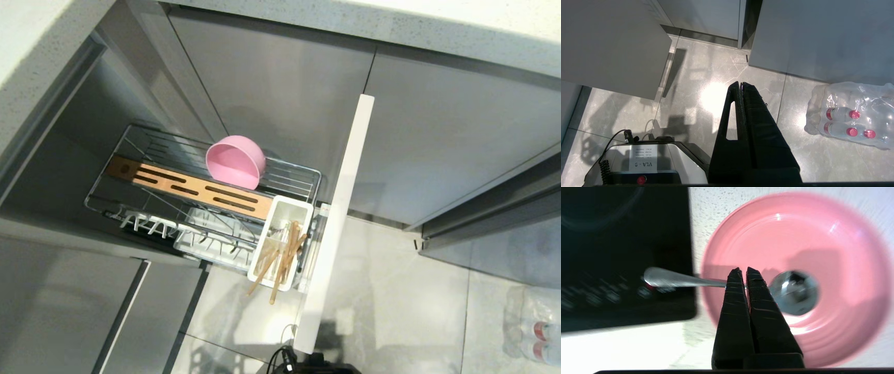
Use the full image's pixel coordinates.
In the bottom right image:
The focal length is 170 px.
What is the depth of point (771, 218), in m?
0.222
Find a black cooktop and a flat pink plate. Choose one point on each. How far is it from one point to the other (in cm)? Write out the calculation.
Black cooktop: at (623, 251), depth ≈ 24.3 cm
Flat pink plate: at (833, 239), depth ≈ 20.6 cm
Offset in the image plane ≈ 28.1 cm
Depth offset = 24.3 − 20.6 = 3.7 cm
Straight-line distance = √(offset in the image plane² + depth offset²) = √(28.1² + 3.7²) = 28.3 cm
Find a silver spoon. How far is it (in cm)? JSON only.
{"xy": [794, 292], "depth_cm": 20.2}
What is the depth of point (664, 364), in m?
0.212
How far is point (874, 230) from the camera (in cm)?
20.7
